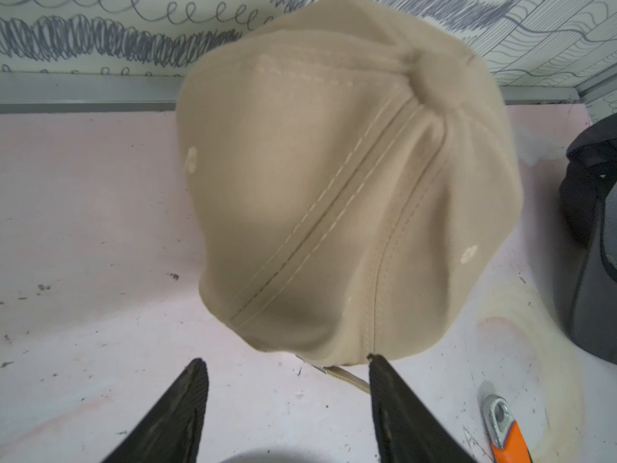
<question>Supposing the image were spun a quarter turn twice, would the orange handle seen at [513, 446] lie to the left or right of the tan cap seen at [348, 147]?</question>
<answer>left</answer>
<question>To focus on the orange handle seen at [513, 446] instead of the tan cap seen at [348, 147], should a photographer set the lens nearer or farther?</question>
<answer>farther</answer>
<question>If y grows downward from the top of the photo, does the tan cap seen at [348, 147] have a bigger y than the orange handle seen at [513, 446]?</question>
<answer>no</answer>
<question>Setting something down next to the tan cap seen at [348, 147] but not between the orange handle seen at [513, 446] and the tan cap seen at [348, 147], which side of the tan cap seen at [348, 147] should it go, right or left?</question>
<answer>left</answer>
